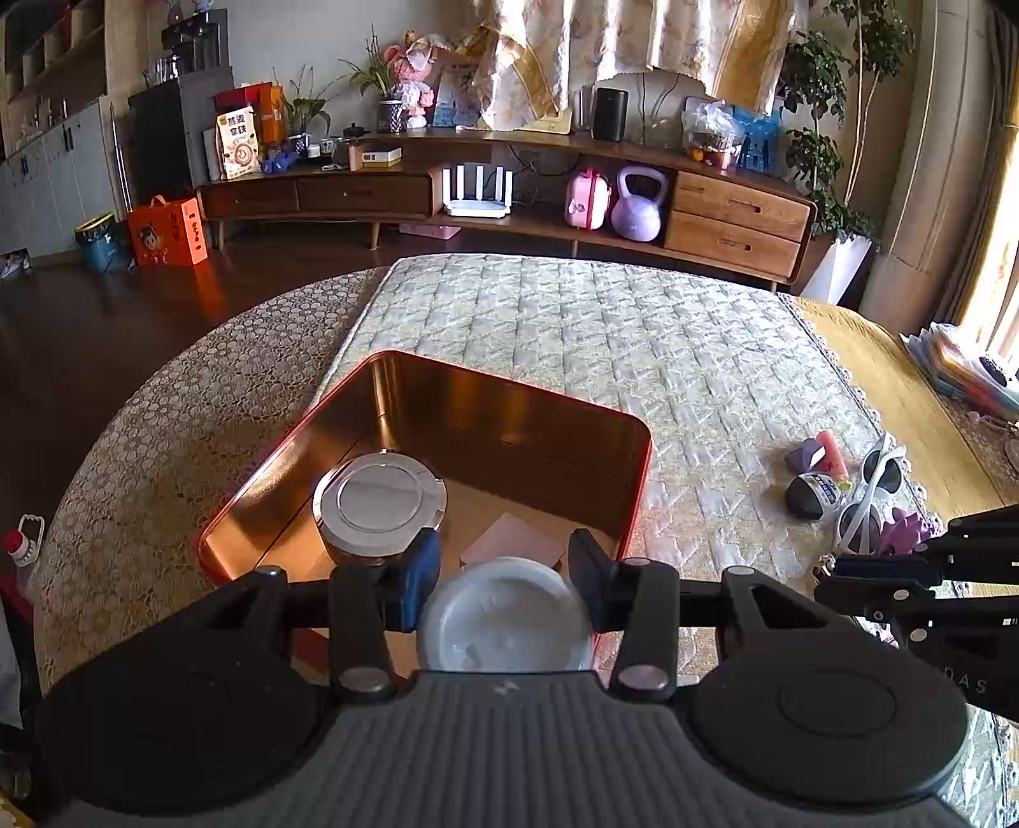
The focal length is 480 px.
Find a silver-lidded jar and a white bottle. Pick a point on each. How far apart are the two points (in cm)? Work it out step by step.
Silver-lidded jar: pixel (380, 504), depth ≈ 24.9 cm
White bottle: pixel (507, 616), depth ≈ 10.1 cm
Offset across the image ≈ 6.7 cm
Depth offset = 24.9 - 10.1 = 14.8 cm
Straight-line distance = √(offset across the image² + depth offset²) = √(6.7² + 14.8²) = 16.2 cm
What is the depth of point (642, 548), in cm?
27.0
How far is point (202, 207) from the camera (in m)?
1.678
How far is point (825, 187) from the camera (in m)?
1.298
